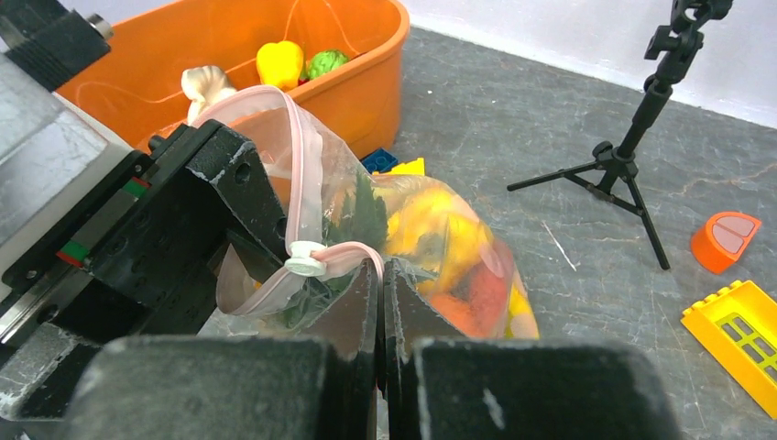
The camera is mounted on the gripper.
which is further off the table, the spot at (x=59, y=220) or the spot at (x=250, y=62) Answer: The spot at (x=59, y=220).
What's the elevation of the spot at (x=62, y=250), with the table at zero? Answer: 308 millimetres.
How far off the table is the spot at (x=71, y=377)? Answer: 295 millimetres.
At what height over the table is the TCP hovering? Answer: 261 millimetres.
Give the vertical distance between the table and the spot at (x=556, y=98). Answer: 0 millimetres.
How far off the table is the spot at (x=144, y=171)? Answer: 308 millimetres.
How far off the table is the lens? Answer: 393 millimetres.
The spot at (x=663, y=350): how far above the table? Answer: 0 millimetres.
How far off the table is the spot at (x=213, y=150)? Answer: 307 millimetres.
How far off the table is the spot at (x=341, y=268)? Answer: 257 millimetres.
